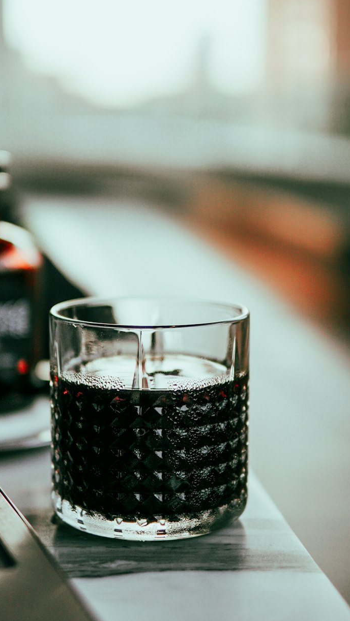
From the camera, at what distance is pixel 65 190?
368 cm

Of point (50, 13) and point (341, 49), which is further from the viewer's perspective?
point (50, 13)

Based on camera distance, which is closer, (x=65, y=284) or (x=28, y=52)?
(x=65, y=284)

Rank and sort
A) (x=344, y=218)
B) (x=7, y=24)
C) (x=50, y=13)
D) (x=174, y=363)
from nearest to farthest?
(x=174, y=363) → (x=344, y=218) → (x=7, y=24) → (x=50, y=13)

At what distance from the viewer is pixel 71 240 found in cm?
154

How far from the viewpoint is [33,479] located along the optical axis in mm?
385

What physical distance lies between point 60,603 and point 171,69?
4214 mm

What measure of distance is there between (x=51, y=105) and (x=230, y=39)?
1.36m

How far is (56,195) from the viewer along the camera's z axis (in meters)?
3.27

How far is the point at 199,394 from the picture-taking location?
304 millimetres

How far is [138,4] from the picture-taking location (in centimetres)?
456

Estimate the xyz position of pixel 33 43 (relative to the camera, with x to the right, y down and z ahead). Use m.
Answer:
(-0.83, -1.57, 4.53)

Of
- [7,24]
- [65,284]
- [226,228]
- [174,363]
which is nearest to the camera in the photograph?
[174,363]

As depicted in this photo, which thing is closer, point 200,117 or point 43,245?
point 43,245

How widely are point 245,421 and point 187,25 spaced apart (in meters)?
4.46

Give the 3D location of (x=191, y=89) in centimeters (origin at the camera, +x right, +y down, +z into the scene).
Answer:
(9, -121, 424)

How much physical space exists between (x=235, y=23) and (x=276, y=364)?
12.5ft

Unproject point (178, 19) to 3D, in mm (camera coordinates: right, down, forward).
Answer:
(23, -1718, 4570)

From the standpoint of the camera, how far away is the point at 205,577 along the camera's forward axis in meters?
0.29

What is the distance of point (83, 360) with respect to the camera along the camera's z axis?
329 millimetres

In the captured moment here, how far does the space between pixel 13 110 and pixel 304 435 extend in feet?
14.7

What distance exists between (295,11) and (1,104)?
69.5 inches

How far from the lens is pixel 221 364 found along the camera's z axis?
0.33 meters
